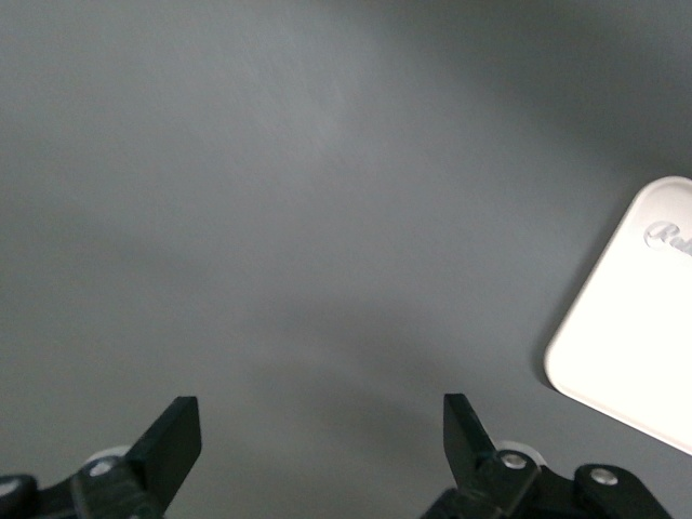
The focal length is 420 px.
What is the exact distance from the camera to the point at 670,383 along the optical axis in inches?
15.52

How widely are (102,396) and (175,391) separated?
2.83 inches

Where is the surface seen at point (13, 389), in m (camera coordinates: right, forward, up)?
(-0.322, 0.399, -0.121)

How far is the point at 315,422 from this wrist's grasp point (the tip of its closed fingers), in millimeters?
257

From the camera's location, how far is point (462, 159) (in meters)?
0.369

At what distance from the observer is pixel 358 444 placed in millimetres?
407

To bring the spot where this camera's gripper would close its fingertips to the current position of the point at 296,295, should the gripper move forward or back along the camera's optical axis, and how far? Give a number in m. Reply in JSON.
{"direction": "forward", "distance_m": 0.222}

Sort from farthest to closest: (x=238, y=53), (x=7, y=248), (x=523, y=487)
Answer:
(x=7, y=248) → (x=238, y=53) → (x=523, y=487)

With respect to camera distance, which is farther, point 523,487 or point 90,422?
point 90,422

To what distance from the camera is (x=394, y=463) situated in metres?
0.410

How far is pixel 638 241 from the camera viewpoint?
375 millimetres

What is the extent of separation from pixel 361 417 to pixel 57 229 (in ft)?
1.086

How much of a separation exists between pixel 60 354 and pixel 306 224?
26.6cm

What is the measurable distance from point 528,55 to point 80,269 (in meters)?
0.442

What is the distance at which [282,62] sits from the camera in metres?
0.357

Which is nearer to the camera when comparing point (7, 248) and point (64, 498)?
point (64, 498)

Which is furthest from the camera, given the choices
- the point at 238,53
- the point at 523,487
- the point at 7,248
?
the point at 7,248

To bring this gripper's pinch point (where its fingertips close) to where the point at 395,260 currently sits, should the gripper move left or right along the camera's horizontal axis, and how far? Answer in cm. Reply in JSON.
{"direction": "right", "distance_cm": 5.2}

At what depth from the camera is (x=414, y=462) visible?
410 millimetres

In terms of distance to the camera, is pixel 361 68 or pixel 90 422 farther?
pixel 90 422

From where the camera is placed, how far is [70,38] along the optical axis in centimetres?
35.4

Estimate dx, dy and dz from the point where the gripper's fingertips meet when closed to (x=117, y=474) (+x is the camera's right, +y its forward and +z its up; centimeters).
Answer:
(-4.7, -6.1, 1.0)

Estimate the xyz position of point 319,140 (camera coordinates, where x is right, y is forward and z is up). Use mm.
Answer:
(-26, 366, 109)

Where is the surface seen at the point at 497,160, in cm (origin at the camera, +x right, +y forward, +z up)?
(13.1, 36.9, 9.2)

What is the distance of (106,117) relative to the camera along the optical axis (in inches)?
14.31

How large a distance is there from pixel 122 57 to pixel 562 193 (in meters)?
0.402

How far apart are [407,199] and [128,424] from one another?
0.343 meters
